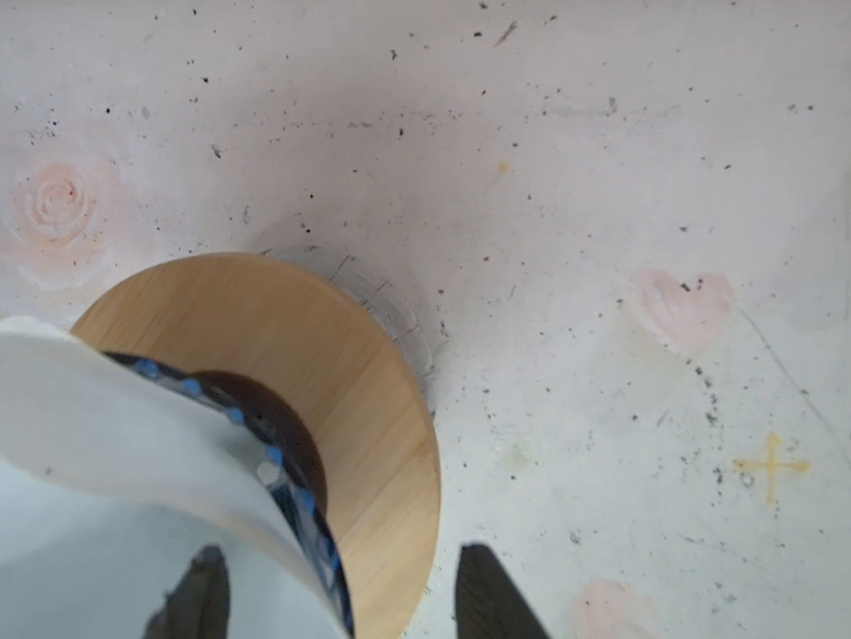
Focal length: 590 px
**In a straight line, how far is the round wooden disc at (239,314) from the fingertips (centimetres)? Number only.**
7.7

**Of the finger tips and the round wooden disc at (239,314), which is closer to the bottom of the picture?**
the finger tips

